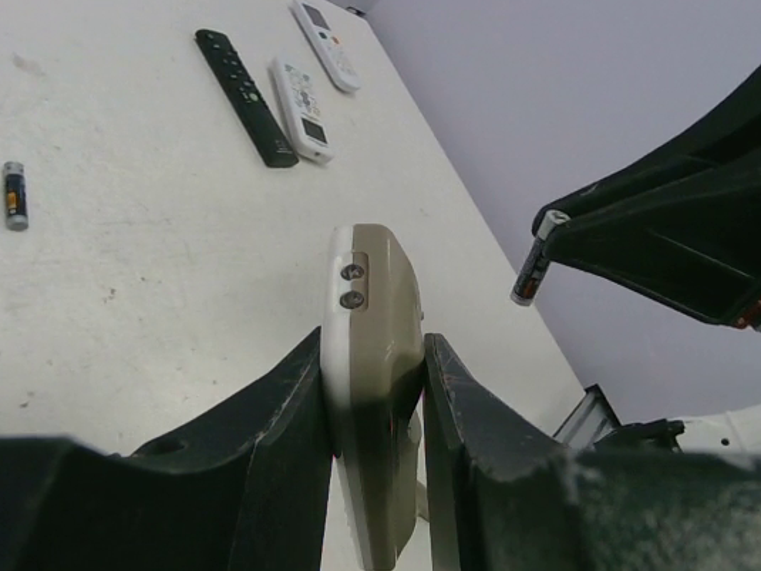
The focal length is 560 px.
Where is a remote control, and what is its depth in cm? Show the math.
Position in the image: (219, 51)
Opposite edges: (207, 30), (285, 167)
Span in the image = sqrt((285 - 207)^2 + (167 - 30)^2) = 158 px
Physical span: about 15.2 cm
Depth = focal length * physical span / span in the image = 560 * 15.2 / 158 = 53.9 cm
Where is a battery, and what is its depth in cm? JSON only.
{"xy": [13, 171], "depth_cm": 31.5}
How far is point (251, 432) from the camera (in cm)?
8.1
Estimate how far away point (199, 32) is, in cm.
52.5
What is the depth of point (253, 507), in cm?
6.6
